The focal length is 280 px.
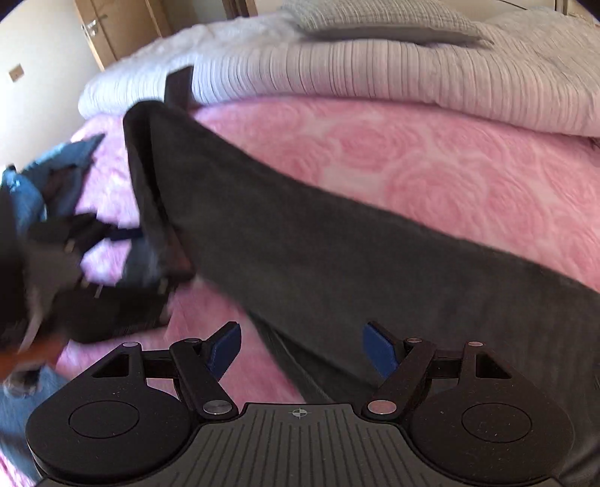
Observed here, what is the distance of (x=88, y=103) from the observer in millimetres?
675

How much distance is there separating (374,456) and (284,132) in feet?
1.54

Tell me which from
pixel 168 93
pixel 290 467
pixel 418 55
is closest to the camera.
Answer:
pixel 290 467

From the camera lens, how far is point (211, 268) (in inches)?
10.66

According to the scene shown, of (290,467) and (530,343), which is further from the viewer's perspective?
(530,343)

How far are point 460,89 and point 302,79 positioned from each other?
29.9 centimetres

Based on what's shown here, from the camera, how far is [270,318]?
0.24 metres

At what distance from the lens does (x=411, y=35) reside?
0.42m

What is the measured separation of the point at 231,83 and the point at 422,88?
384mm

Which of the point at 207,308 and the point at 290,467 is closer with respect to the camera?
the point at 290,467

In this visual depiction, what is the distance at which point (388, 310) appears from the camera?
9.12 inches

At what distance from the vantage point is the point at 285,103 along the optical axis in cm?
49.5

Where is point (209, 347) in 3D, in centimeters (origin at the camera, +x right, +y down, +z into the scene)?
(-3.1, 3.2, 9.5)

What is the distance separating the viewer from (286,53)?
451 millimetres

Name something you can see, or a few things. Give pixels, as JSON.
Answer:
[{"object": "jeans", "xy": [318, 262]}]

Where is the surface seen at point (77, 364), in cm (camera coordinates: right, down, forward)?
(-27.0, 13.0, 25.3)

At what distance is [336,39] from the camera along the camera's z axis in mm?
438

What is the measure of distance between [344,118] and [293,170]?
0.508ft
